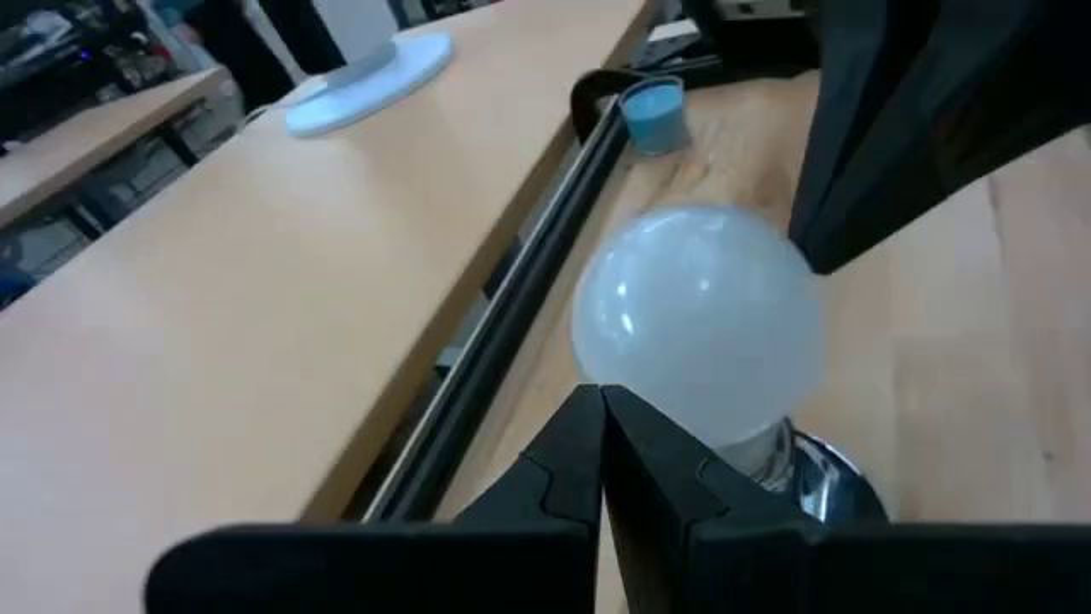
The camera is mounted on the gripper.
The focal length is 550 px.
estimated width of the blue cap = 4.5 cm
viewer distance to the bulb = 11.3 cm
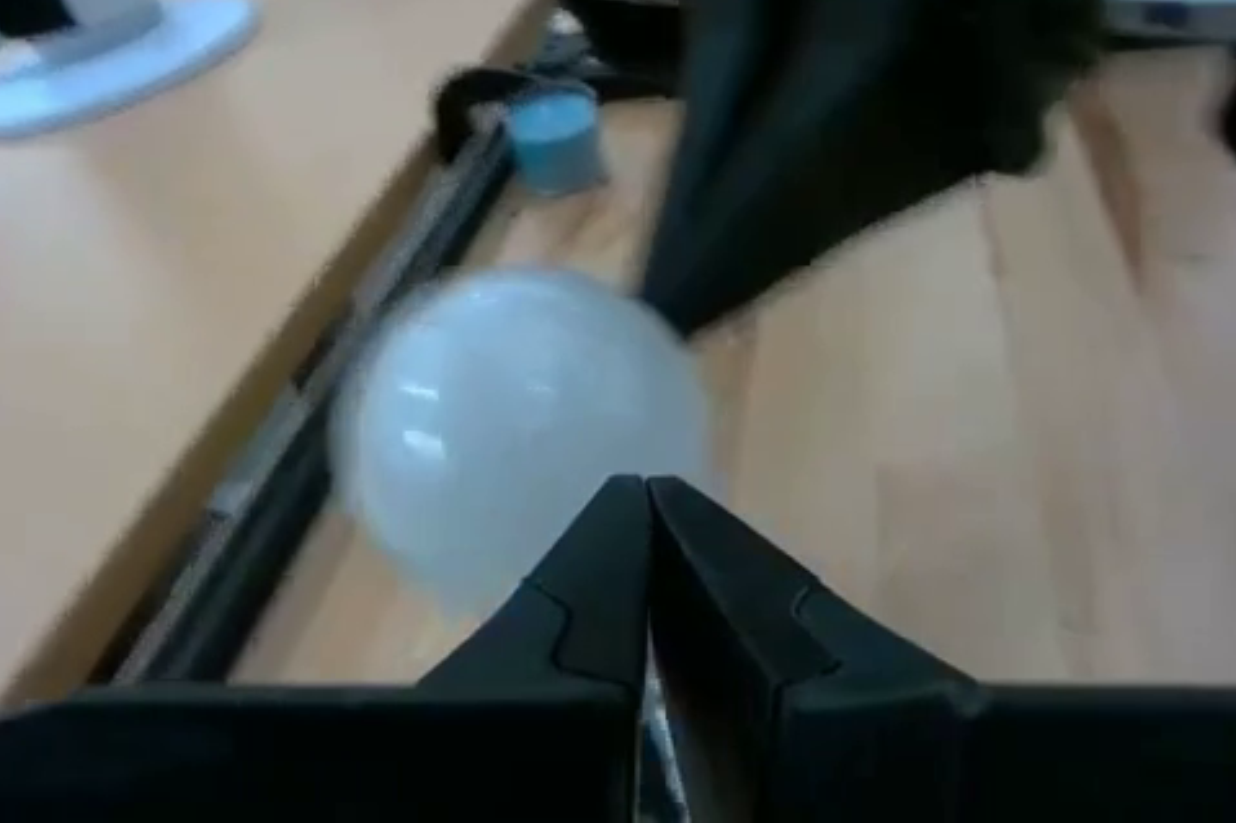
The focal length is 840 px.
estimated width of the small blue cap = 4.8 cm
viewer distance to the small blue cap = 43.5 cm
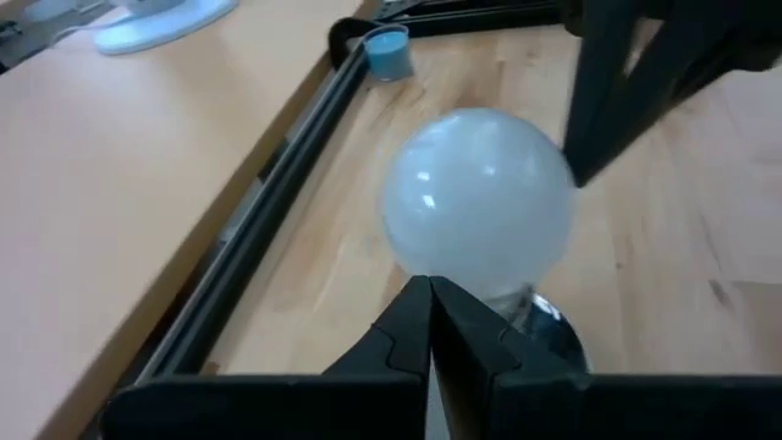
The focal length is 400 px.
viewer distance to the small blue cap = 42.5 cm
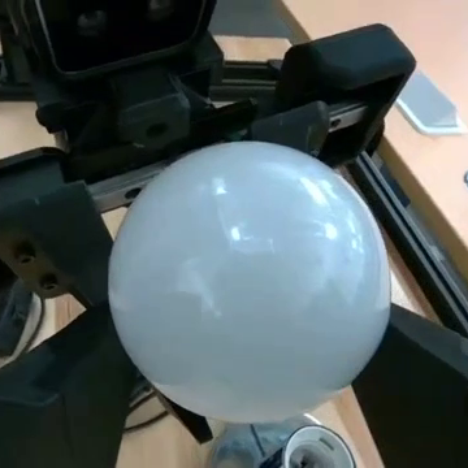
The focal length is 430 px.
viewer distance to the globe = 7.1 cm
